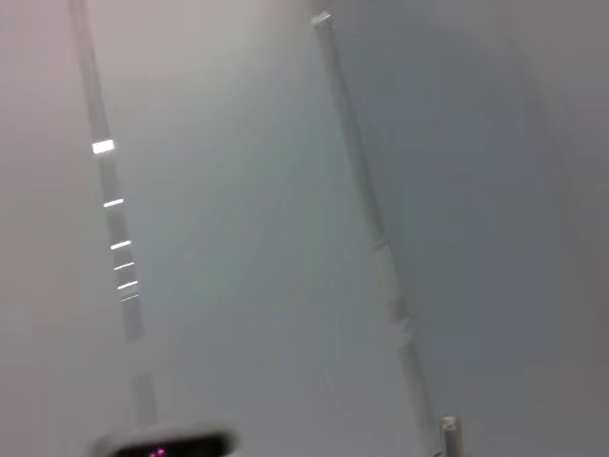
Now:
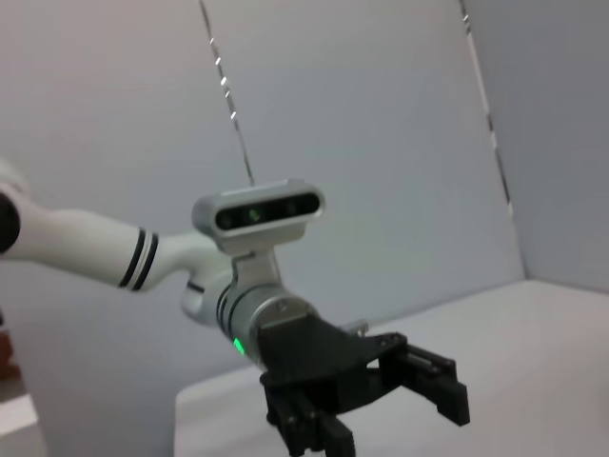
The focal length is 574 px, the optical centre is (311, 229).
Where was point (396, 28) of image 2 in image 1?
[305, 265]
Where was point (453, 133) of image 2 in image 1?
[367, 369]
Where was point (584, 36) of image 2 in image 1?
[477, 288]
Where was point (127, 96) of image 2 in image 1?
[12, 343]
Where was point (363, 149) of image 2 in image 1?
[273, 390]
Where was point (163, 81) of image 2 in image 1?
[55, 325]
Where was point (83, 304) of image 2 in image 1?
out of view
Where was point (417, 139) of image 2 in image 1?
[330, 376]
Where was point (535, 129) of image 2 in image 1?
[445, 370]
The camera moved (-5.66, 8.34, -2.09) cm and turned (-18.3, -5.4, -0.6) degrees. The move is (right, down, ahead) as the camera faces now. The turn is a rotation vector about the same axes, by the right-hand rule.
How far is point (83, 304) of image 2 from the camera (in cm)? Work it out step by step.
In image 1: out of view, so can't triangulate
Estimated depth ≈ 84.6 cm
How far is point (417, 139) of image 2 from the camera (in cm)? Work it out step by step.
In image 1: (330, 376)
Lens distortion: small
Corrected for the turn = (330, 376) rotated by (18.3, 5.4, 0.6) degrees = (383, 190)
Disparity in y = 190 - 139 = 51 px
Pixels from centre = 190 - 229 = -39 px
Depth = (focal length × move down - pixels from centre × move ahead) / disparity = (574 × 8.34 - (-39) × (-2.09)) / 51 = (4787.16 - 81.51) / 51 = 4705.65 / 51 = 92.3 cm
